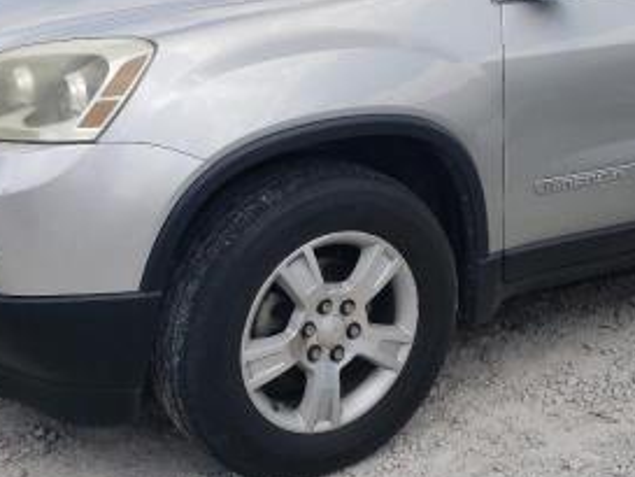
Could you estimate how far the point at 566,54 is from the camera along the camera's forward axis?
10.4ft

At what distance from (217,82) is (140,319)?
58 cm

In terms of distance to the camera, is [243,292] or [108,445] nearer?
[243,292]

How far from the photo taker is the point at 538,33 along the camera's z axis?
3.14 meters

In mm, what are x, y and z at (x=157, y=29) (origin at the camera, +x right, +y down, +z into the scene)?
(-384, -505, 2823)

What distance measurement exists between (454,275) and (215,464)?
0.81 meters

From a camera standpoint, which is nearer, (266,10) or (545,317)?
(266,10)

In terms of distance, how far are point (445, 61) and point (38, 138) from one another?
3.42ft

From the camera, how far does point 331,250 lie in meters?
3.00

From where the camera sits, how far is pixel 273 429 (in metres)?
2.95

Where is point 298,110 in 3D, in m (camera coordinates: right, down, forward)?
(-0.04, -0.31, 2.83)

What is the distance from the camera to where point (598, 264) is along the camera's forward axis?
3506 millimetres

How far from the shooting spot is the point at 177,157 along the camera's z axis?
8.84ft

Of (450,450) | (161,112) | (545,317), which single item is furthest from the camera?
(545,317)

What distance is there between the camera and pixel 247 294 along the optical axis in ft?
9.21

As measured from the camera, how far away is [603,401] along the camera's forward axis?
3.52m

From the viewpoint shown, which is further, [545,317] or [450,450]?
[545,317]

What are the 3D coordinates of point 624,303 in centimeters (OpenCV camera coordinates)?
(114, 24, 424)

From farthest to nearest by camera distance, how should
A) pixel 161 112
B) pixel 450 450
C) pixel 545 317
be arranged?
pixel 545 317 > pixel 450 450 > pixel 161 112

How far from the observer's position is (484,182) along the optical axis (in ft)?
10.4

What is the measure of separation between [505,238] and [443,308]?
292 millimetres

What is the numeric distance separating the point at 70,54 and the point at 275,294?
759mm

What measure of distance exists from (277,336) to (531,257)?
836 mm
